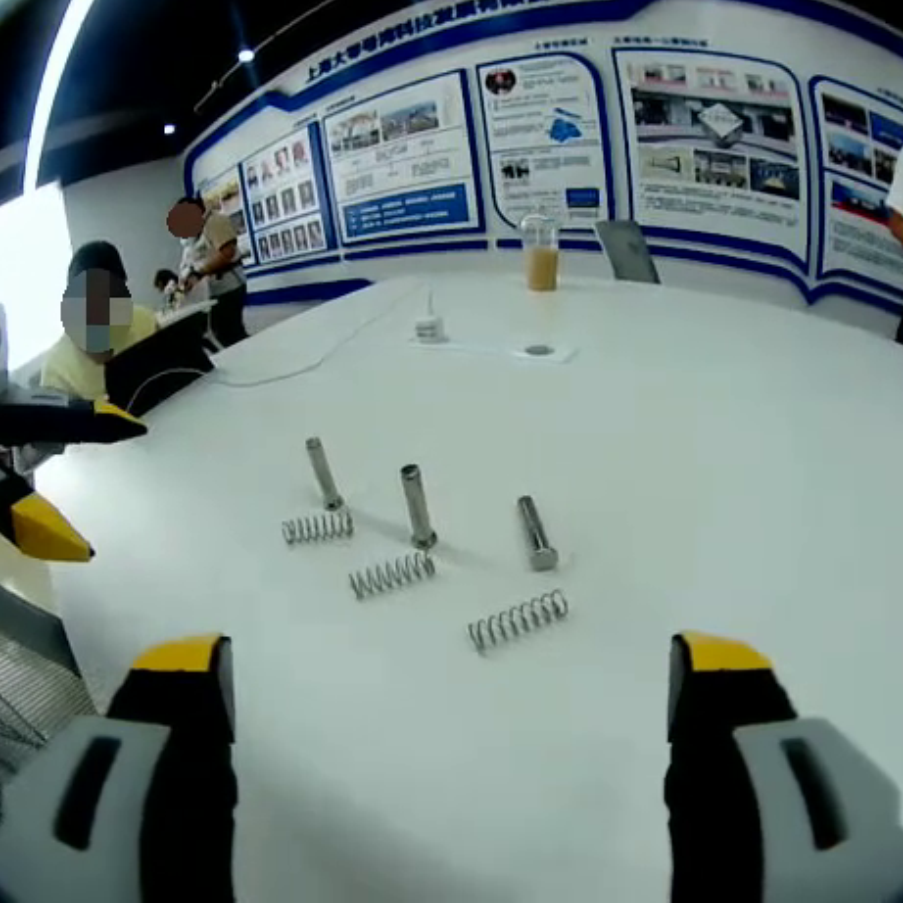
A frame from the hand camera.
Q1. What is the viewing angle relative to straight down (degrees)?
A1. 57

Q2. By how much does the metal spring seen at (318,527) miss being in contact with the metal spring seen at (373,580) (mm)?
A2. 43

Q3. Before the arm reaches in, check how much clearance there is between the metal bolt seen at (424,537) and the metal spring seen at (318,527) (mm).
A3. 48

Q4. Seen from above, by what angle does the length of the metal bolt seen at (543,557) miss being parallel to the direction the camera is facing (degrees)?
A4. 3

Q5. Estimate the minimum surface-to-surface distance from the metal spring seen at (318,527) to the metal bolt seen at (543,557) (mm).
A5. 116

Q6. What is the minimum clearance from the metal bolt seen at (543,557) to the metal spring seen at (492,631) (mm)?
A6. 17

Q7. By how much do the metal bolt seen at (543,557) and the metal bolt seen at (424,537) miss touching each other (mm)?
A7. 56

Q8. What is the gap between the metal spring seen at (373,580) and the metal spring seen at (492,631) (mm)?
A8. 45

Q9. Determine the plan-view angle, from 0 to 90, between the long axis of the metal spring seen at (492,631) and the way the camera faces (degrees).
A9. 73

